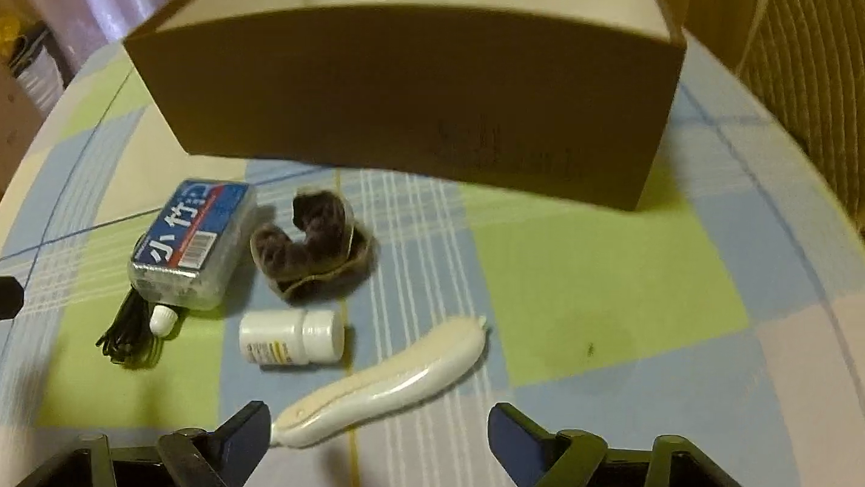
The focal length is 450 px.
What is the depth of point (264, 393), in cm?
21.5
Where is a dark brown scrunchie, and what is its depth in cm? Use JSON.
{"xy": [310, 245], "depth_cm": 21.4}
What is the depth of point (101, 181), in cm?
34.6
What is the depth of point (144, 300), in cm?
24.2
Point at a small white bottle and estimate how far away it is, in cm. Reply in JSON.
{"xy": [292, 336], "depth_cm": 20.0}
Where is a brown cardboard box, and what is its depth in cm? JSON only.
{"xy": [410, 81], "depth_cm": 21.0}
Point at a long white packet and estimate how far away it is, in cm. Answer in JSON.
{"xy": [385, 381], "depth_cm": 19.3}
